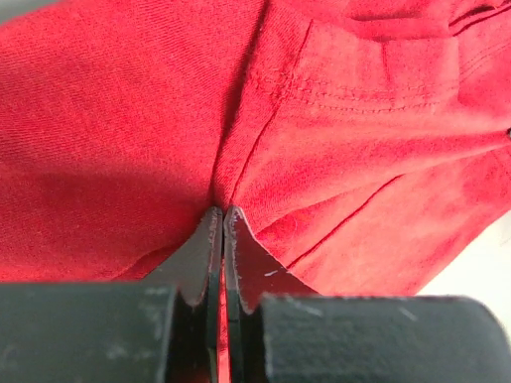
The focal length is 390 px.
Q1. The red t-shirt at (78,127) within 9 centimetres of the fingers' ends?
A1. Yep.

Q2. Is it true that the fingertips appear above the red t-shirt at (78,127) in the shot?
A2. Nope.

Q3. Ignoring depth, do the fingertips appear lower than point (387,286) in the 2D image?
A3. Nope.

